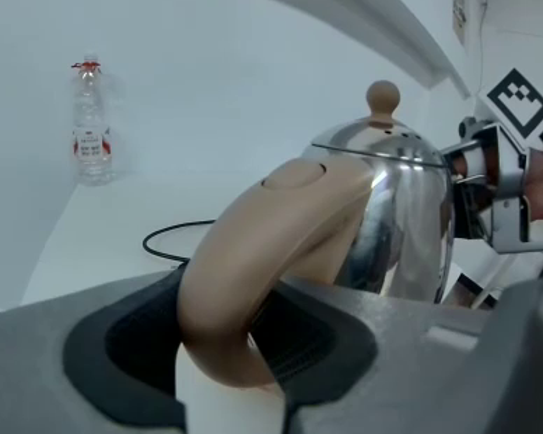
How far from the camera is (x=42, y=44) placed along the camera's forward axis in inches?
7.27

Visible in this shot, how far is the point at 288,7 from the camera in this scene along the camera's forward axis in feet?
1.470

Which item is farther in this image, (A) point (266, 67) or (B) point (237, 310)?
(A) point (266, 67)

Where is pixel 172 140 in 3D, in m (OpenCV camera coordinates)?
(-0.260, -0.201, 0.494)

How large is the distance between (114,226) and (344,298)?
15.17 inches

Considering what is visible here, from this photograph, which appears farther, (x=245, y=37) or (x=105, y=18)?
(x=245, y=37)

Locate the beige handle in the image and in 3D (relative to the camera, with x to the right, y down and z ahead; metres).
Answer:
[252,251], at (-0.008, 0.014, 0.089)

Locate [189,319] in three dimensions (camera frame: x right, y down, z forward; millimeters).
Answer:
(-35, 48, 90)

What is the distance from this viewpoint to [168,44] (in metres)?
0.352

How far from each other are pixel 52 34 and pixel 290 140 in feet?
2.478

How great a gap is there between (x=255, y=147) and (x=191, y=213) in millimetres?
335

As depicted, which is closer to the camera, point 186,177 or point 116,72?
point 116,72

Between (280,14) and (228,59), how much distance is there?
8.76 inches

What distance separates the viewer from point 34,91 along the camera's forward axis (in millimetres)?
229

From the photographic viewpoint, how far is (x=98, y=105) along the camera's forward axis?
340 millimetres

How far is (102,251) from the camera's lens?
0.876 ft

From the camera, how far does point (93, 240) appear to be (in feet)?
0.896

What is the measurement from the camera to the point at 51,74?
235mm
